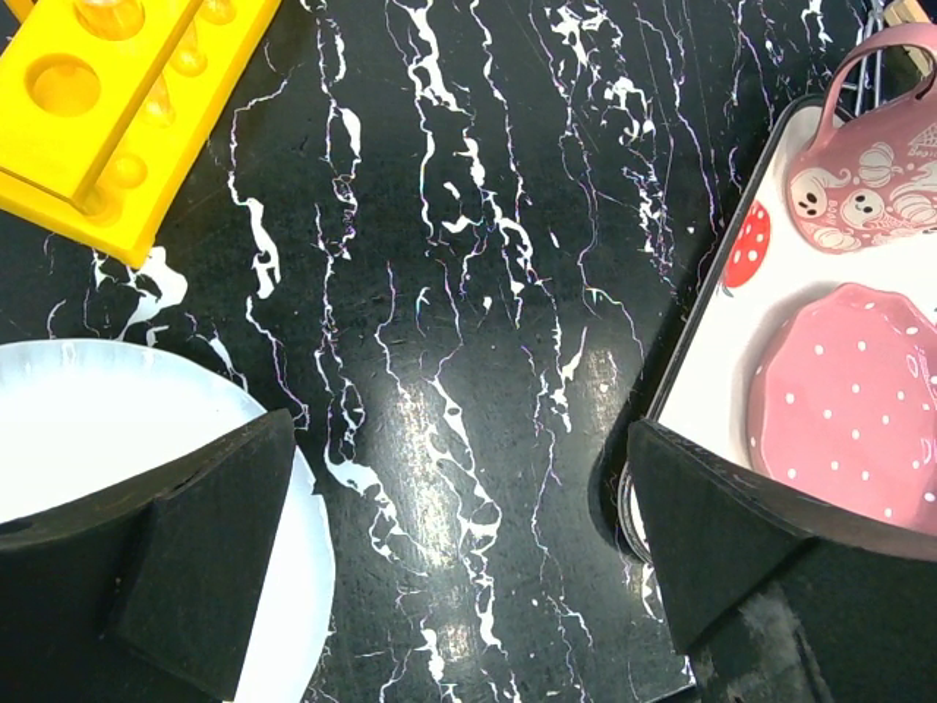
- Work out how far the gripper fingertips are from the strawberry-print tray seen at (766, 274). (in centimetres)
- 33.0 centimetres
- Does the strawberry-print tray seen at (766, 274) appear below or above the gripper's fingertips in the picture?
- above
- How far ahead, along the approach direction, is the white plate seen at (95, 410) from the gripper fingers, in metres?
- 0.055 metres
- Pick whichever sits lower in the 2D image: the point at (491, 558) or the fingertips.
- the point at (491, 558)
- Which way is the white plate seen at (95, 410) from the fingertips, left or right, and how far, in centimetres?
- left 15.7 centimetres
